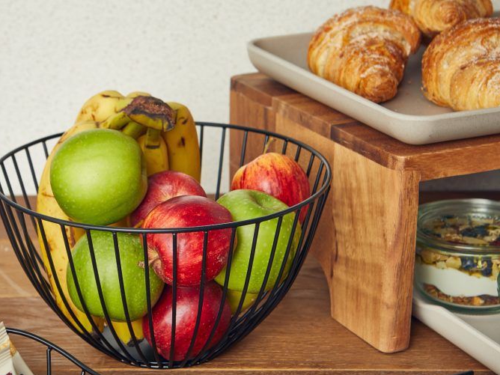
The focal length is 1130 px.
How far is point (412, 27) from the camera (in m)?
1.073
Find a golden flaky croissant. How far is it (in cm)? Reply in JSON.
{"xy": [364, 51], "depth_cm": 102.5}
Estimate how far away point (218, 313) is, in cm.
87.3
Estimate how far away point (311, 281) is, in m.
1.074
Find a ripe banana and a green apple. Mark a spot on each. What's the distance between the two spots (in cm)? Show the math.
Ripe banana: pixel (57, 236), depth ≈ 91.5 cm
Green apple: pixel (264, 239), depth ≈ 86.2 cm
Gap in the image plane ≈ 16.5 cm
Depth gap = 91.5 - 86.2 = 5.3 cm
Distance = sqrt(gap in the image plane^2 + depth gap^2) = sqrt(16.5^2 + 5.3^2) = 17.3 cm
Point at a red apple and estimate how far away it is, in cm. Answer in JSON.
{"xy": [188, 239], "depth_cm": 83.5}
